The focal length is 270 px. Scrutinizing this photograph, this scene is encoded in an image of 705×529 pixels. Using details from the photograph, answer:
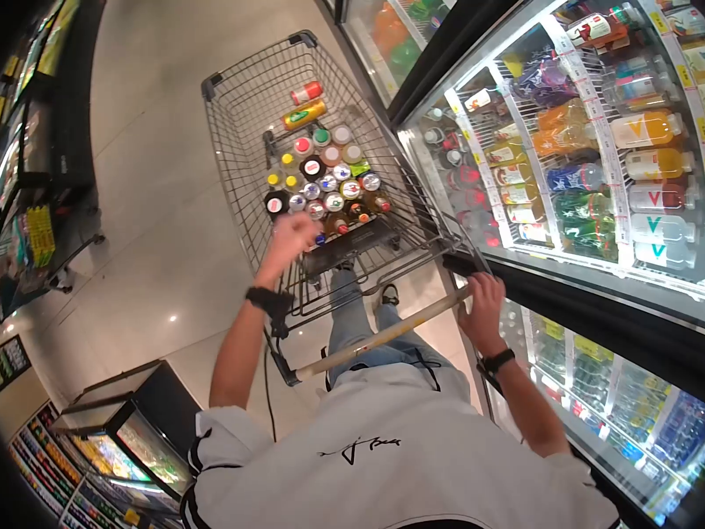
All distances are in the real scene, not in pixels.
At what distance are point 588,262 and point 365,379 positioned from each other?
25.08 inches

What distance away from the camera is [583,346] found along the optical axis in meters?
0.64

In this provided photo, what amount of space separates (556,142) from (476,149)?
344 mm

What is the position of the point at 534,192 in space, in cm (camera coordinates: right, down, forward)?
(57.2, -22.6, 69.1)

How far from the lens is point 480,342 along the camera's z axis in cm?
47.9

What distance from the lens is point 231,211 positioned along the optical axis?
588 millimetres

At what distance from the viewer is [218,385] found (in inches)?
13.89

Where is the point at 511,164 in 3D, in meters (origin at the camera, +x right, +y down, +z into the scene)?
(0.503, -0.320, 0.713)

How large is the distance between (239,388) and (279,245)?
0.24 meters

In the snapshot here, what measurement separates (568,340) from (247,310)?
0.99 m

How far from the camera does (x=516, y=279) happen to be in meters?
0.67

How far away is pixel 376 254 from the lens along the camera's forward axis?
133.2 cm

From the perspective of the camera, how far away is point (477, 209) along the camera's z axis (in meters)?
1.01

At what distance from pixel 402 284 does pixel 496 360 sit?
3.262 feet

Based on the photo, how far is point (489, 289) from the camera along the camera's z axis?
0.49m

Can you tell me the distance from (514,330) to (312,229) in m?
1.14

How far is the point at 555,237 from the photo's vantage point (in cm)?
62.0

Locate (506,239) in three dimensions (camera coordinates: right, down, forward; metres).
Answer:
(0.571, -0.091, 0.885)
